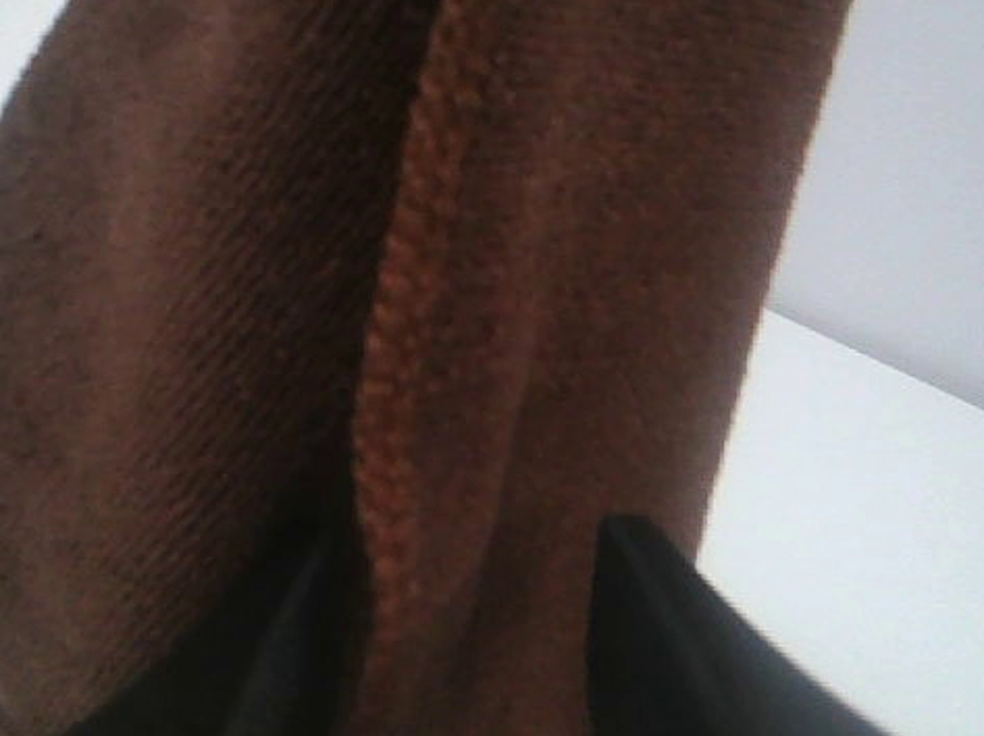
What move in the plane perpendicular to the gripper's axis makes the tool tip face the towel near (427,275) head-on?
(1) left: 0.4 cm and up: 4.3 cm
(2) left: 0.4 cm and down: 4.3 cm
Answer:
(1)
